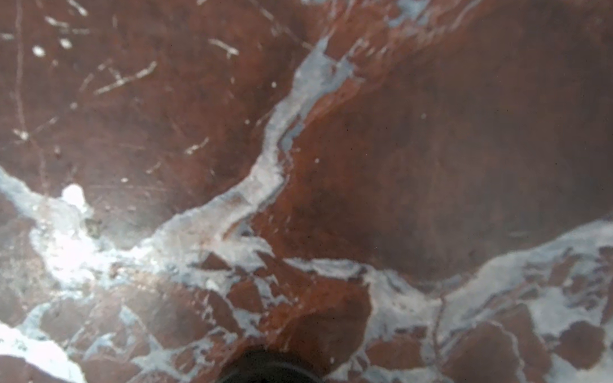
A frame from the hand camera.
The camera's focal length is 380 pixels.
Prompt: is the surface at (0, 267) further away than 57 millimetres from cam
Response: yep

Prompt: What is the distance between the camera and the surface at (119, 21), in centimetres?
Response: Roughly 7.3 centimetres.

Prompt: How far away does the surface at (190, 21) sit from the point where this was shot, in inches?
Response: Roughly 2.9 inches.

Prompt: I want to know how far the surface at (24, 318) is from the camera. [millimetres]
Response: About 87 millimetres from the camera.

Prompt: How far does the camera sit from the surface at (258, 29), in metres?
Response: About 0.076 metres from the camera.

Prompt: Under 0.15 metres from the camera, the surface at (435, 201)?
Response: yep

